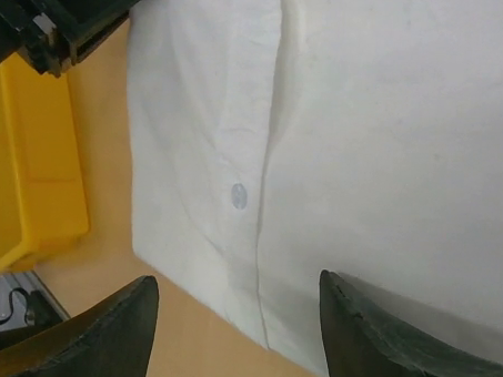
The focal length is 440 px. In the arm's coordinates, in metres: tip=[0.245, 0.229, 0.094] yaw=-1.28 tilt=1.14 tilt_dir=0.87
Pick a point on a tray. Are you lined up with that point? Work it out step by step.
Tray: at (18, 169)
Spot straight below the gripper: (332, 272)
Error right in the picture ≈ -0.300 m
Error up in the picture ≈ 0.070 m
Picture right, in the arm's axes = (cos(yaw), sin(yaw)) = (cos(-1.28), sin(-1.28)) = (0.287, -0.958)
Picture up, in the arm's axes = (-sin(yaw), cos(yaw)) = (0.958, 0.287)
Move = error right × picture right + error up × picture up = -0.300 × (0.287, -0.958) + 0.070 × (0.958, 0.287) = (-0.019, 0.307) m
Goal = tip + move = (0.245, 0.229) + (-0.019, 0.307) = (0.226, 0.536) m
Length of the move = √((-0.019)² + 0.307²) = 0.308 m
Lined up (within 0.02 m)? 0.308 ≥ 0.02, so no
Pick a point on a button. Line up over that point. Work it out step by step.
Button: at (239, 195)
Spot straight below the gripper: (332, 272)
Error right in the picture ≈ -0.054 m
Error up in the picture ≈ 0.035 m
Picture right, in the arm's axes = (cos(yaw), sin(yaw)) = (cos(-1.28), sin(-1.28)) = (0.287, -0.958)
Picture up, in the arm's axes = (-sin(yaw), cos(yaw)) = (0.958, 0.287)
Move = error right × picture right + error up × picture up = -0.054 × (0.287, -0.958) + 0.035 × (0.958, 0.287) = (0.018, 0.062) m
Goal = tip + move = (0.245, 0.229) + (0.018, 0.062) = (0.263, 0.291) m
Length of the move = √(0.018² + 0.062²) = 0.065 m
Lined up before moving (within 0.02 m)? 0.065 ≥ 0.02, so no
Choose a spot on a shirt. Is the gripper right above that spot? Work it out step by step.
Shirt: at (395, 102)
Spot straight below the gripper: (332, 272)
Error right in the picture ≈ 0.030 m
Error up in the picture ≈ 0.063 m
Picture right, in the arm's axes = (cos(yaw), sin(yaw)) = (cos(-1.28), sin(-1.28)) = (0.287, -0.958)
Picture up, in the arm's axes = (-sin(yaw), cos(yaw)) = (0.958, 0.287)
Move = error right × picture right + error up × picture up = 0.030 × (0.287, -0.958) + 0.063 × (0.958, 0.287) = (0.069, -0.011) m
Goal = tip + move = (0.245, 0.229) + (0.069, -0.011) = (0.314, 0.218) m
Length of the move = √(0.069² + (-0.011)²) = 0.070 m
Lined up (within 0.02 m)? 0.070 ≥ 0.02, so no
